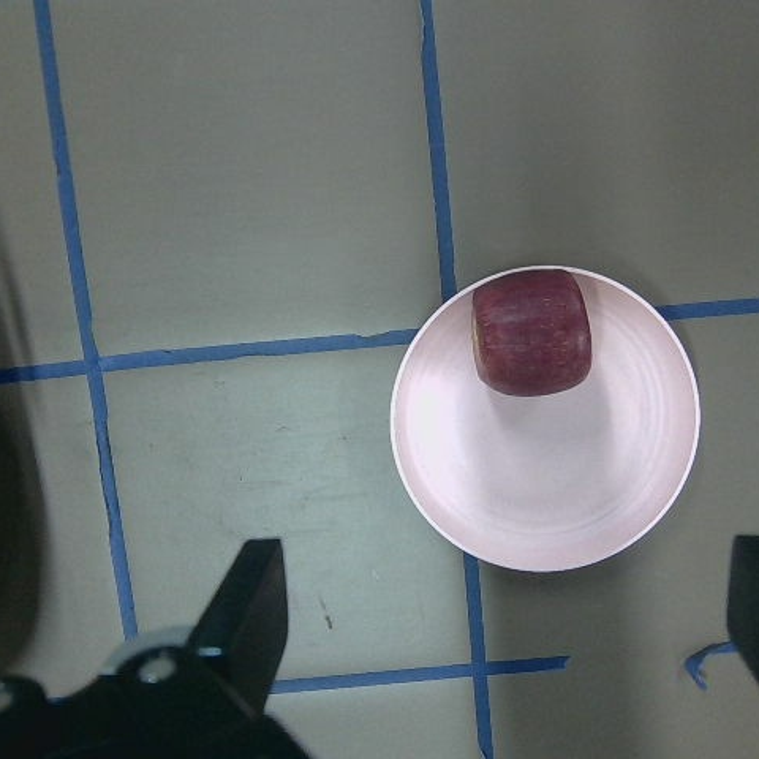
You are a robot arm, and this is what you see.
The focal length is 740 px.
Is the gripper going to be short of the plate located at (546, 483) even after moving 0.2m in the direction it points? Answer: Yes.
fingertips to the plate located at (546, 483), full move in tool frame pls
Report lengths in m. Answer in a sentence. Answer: In the end effector's own frame, reaching the plate located at (546, 483) takes a move of 0.04m to the right, 0.10m down and 0.33m forward.
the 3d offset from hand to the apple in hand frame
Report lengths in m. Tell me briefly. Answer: Estimate: 0.03m to the right, 0.02m up and 0.26m forward.
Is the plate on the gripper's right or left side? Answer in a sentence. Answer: The answer is right.
